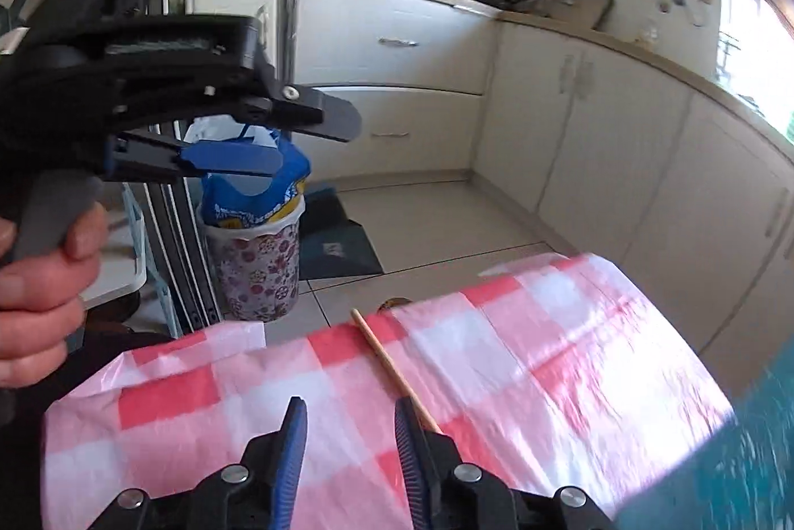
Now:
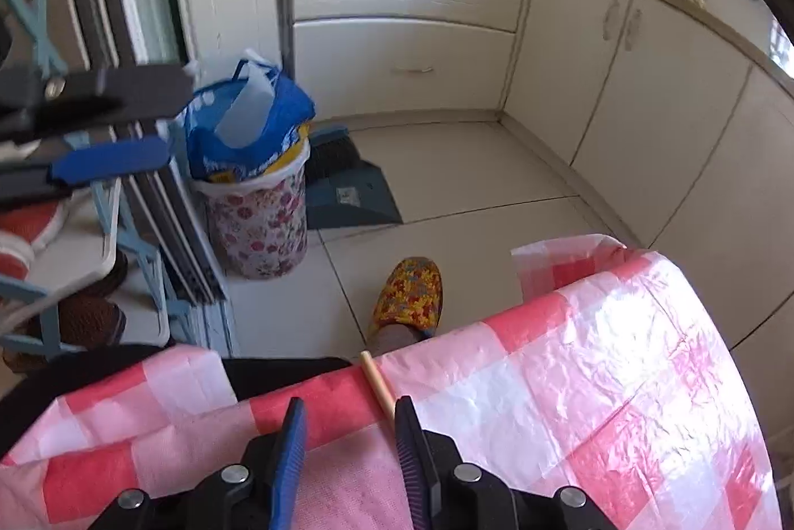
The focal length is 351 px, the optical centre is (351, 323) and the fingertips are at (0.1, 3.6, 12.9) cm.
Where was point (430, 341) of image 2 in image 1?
[415, 305]
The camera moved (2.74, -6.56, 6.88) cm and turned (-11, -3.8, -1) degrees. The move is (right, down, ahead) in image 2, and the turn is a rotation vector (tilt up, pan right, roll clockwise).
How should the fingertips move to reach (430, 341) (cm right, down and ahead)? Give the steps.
Same point in image 1: (415, 305)
Lens distortion: small
Without the rotation = (415, 305) rotated by (11, 3.8, 1) degrees = (443, 236)
Disparity in y = 236 - 341 = -105 px
Pixels from centre = 236 - 323 = -87 px
Depth = (focal length * move down - pixels from centre * move ahead) / disparity = (351 * (-6.56) - (-87) * 6.88) / (-105) = (-2302.56 - (-598.56)) / (-105) = -1704 / (-105) = 16.2 cm
Right of the camera = (x - centre x) * depth / focal length = (430 - 351) * 16.2 / 351 = 3.6 cm
Down from the camera = (y - centre y) * depth / focal length = (341 - 323) * 16.2 / 351 = 0.8 cm
Offset = (right, down, depth) - fingertips = (3.6, 0.8, 16.2) - (0.1, 3.6, 12.9) = (3.5, -2.8, 3.3) cm
Between the fingers? no
